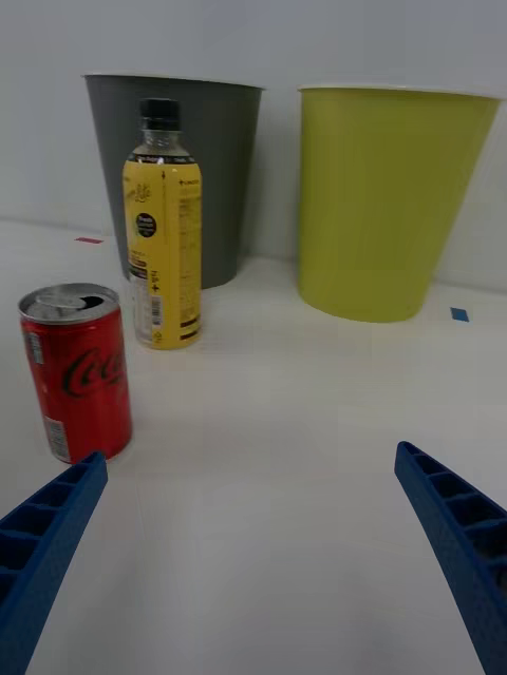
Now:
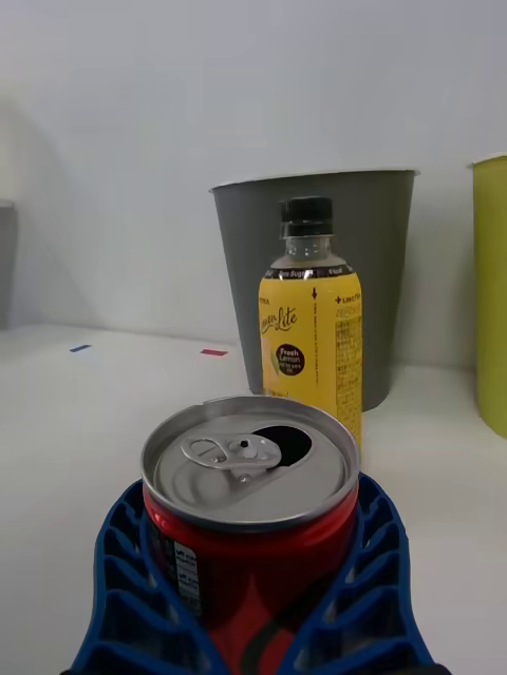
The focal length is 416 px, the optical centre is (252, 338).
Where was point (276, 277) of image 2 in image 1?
[136, 161]
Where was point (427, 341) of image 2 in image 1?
[272, 237]
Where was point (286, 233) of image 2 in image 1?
[145, 126]
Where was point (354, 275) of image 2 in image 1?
[195, 165]
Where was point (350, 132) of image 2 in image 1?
[217, 39]
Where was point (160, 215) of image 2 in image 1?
[28, 93]
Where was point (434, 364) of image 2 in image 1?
[276, 257]
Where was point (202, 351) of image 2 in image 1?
[78, 239]
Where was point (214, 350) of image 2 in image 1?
[90, 238]
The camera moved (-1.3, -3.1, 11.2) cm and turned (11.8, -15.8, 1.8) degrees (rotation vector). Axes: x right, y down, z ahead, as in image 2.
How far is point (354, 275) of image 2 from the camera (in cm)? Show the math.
Same point in image 1: (195, 165)
Lens distortion: small
With the camera's turn undone = (195, 165) rotated by (-11.8, 15.8, -1.8) degrees = (307, 259)
Disparity in x = 307 - 354 = -47 px
Pixels from centre = 307 - 252 = 55 px
Depth = (focal length * move right - pixels from centre * move ahead) / disparity = (416 * (-1.3) - 55 * 11.2) / (-47) = (-540.8 - 616) / (-47) = -1156.8 / (-47) = 24.6 cm
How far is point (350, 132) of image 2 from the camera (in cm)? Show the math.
Same point in image 1: (217, 39)
Lens distortion: too large to triangulate
Depth by eye: about 48.4 cm
